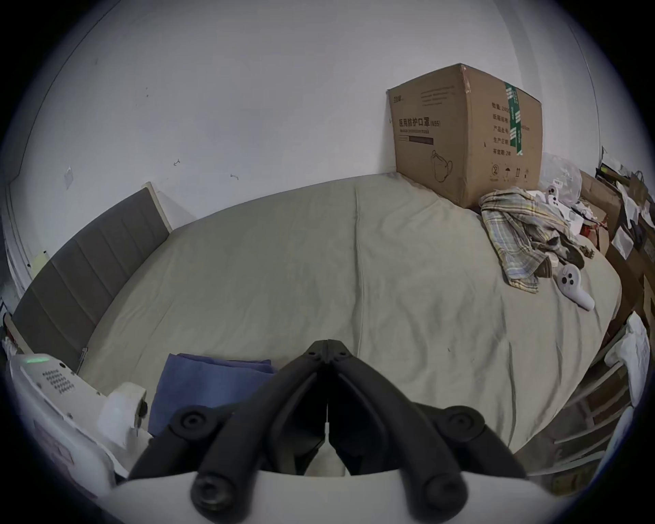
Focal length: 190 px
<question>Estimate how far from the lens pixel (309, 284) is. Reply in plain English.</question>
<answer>Looking through the camera, pixel (309, 284) is about 37.6 cm away.</answer>
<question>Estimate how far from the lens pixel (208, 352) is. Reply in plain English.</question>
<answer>Looking through the camera, pixel (208, 352) is about 27.3 cm away.</answer>
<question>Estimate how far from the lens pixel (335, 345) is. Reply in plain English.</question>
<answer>Looking through the camera, pixel (335, 345) is about 10.2 cm away.</answer>
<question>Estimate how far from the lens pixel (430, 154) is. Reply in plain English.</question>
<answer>Looking through the camera, pixel (430, 154) is about 64.6 cm away.</answer>
